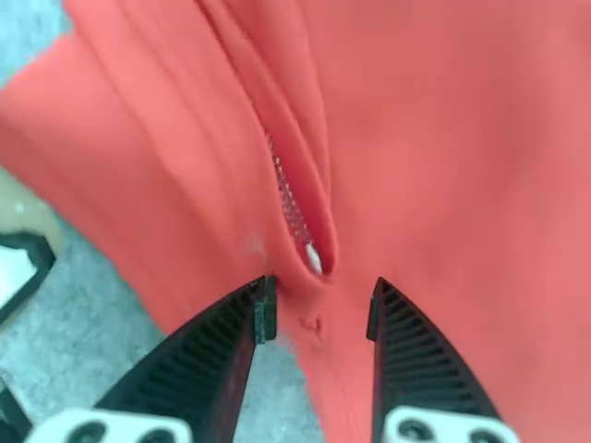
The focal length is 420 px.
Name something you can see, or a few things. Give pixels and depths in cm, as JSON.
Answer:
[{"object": "red shirt", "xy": [443, 166], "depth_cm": 14.1}]

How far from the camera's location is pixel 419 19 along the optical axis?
0.397ft

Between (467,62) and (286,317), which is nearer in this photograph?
(467,62)

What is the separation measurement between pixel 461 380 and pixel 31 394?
0.187m

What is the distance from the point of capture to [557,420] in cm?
18.2

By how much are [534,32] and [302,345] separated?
0.134m

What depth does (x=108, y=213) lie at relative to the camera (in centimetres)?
13.9

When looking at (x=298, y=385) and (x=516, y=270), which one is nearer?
(x=516, y=270)

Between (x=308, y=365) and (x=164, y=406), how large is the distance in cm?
9.9

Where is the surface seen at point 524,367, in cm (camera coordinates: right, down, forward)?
(8.9, 5.9, 17.0)

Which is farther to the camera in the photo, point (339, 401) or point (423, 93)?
point (339, 401)

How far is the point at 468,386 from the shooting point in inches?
3.36

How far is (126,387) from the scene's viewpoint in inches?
3.23

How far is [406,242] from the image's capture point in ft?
0.493

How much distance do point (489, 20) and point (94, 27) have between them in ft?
0.377

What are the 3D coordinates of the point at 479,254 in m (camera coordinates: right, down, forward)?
(0.064, 0.012, 0.154)

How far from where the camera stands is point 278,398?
0.187m

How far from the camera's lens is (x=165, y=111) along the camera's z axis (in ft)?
0.410
